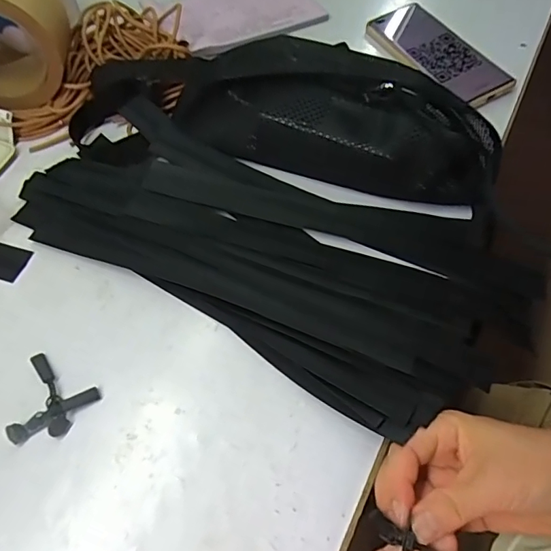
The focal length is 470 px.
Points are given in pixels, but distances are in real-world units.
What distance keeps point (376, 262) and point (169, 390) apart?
19.1cm

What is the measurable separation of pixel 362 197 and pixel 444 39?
23.6cm

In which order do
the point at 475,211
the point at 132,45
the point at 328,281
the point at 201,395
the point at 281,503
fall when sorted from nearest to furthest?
the point at 281,503, the point at 201,395, the point at 328,281, the point at 475,211, the point at 132,45

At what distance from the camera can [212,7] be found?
1.783ft

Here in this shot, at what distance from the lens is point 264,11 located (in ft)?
1.75

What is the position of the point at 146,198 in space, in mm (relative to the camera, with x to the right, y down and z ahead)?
(-109, -65, 395)

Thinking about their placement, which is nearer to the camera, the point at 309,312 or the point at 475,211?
the point at 309,312

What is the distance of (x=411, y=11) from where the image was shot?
1.764 feet

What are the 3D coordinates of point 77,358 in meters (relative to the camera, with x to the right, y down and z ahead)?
(-0.144, 0.060, 0.341)

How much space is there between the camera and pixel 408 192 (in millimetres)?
404

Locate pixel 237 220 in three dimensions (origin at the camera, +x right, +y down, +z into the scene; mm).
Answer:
(-33, -47, 397)

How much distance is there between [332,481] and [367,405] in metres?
0.05

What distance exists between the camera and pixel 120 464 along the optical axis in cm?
30.8

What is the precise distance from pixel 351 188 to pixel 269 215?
0.08 metres

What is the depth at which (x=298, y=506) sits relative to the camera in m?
0.30

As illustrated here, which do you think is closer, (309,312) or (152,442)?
(152,442)

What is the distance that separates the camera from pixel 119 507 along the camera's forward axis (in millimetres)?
295

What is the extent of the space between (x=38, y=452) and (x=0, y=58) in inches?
15.39

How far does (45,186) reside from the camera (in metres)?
0.40

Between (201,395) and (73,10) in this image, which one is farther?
(73,10)

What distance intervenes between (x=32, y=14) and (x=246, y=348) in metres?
0.33

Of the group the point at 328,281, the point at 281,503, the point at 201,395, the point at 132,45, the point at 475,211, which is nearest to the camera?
the point at 281,503

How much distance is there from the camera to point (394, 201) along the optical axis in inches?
16.25
